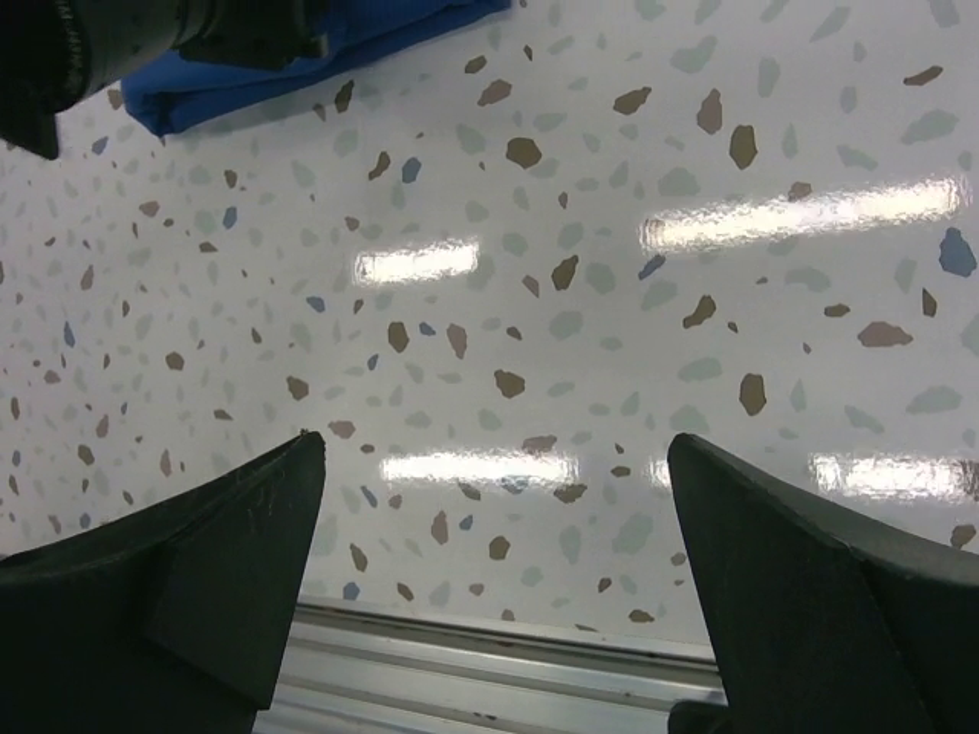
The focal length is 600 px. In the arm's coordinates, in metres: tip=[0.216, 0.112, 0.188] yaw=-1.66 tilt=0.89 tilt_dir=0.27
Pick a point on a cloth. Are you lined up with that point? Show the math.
Cloth: at (172, 95)
Spot straight below the gripper: (634, 393)
Error right in the image ≈ -0.299 m
Error up in the image ≈ 0.187 m
Image right, in the arm's axes = (cos(yaw), sin(yaw)) = (cos(-1.66), sin(-1.66)) = (-0.089, -0.996)
Image up, in the arm's axes = (-sin(yaw), cos(yaw)) = (0.996, -0.089)
Move = error right * image right + error up * image up = -0.299 * (-0.089, -0.996) + 0.187 * (0.996, -0.089) = (0.213, 0.281) m
Target = tip + move = (0.216, 0.112) + (0.213, 0.281) = (0.429, 0.393) m
Distance to move = sqrt(0.213^2 + 0.281^2) = 0.353 m
Lined up (within 0.02 m)? 0.353 >= 0.02, so no
